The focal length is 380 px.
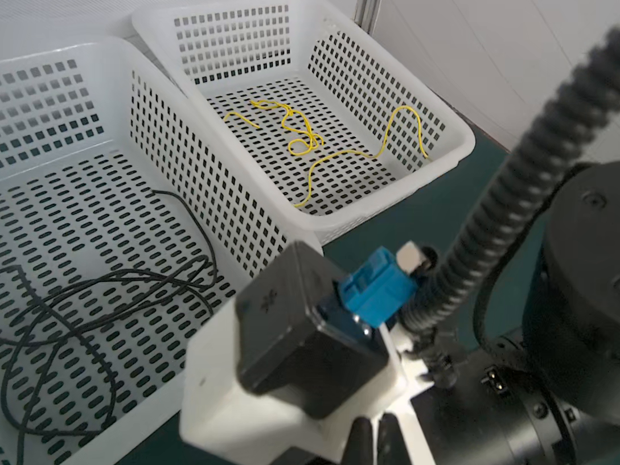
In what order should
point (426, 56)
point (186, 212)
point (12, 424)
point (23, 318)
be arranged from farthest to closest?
1. point (426, 56)
2. point (186, 212)
3. point (23, 318)
4. point (12, 424)

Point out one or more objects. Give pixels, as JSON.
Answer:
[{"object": "black cable", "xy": [67, 320]}, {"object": "yellow cable", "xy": [305, 131]}]

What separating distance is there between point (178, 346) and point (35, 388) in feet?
0.31

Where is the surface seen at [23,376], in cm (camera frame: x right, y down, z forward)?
(-21.6, 10.4, 33.8)

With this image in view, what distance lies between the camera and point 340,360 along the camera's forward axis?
8.7 centimetres

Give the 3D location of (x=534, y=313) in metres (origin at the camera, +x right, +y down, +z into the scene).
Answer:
(0.073, 0.024, 0.114)

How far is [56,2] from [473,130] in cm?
56.2

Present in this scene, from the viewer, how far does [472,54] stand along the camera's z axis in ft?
2.04

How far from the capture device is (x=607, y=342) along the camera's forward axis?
0.09 metres

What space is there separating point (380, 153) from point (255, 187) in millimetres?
246

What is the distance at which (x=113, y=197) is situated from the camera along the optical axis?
0.44 metres

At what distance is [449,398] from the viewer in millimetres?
145

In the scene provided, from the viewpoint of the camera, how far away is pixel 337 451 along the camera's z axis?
0.328ft

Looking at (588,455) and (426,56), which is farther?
(426,56)

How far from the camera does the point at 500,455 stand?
0.433 ft

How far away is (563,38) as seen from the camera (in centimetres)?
50.1

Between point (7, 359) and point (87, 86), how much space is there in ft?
0.83

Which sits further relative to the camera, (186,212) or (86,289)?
(186,212)
